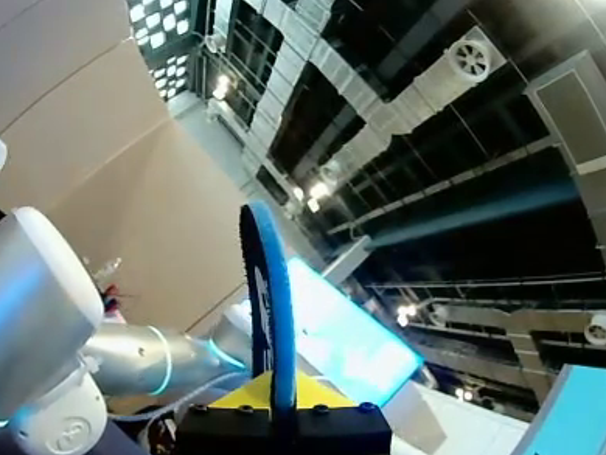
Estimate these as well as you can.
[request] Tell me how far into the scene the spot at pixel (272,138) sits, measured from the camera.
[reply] 9.07 m
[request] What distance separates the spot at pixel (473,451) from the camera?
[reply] 2.13 m
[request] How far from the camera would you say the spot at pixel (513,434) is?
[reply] 2.01 m
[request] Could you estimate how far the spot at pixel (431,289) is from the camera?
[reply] 8.30 m
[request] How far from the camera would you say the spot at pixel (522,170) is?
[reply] 4.82 m
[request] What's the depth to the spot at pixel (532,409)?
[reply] 6.40 m
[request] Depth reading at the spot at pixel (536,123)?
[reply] 4.25 m
